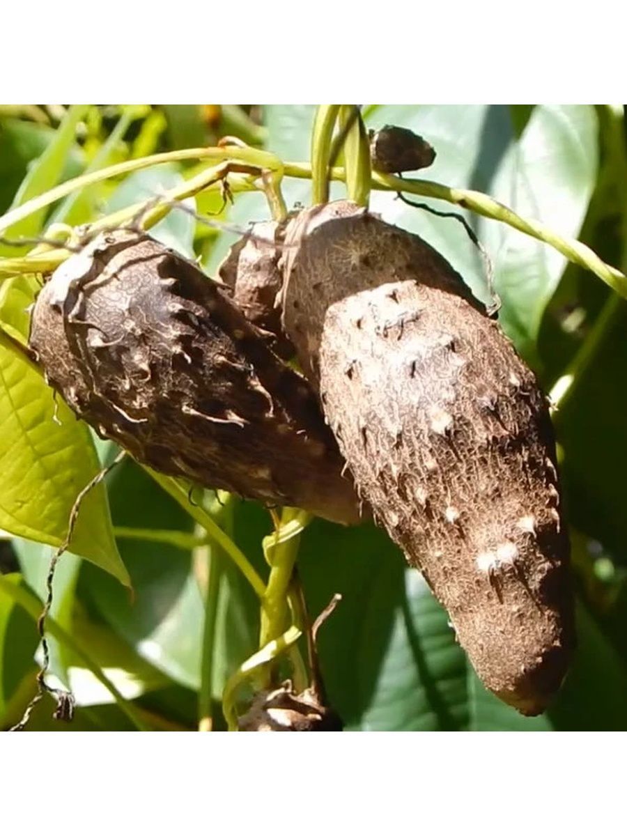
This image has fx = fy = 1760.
the aerial yam tuber at <439, 435> actual length:
105 mm
depth of the aerial yam tuber at <439, 435>:
343 mm
width of the aerial yam tuber at <439, 435> in scene:
39 mm
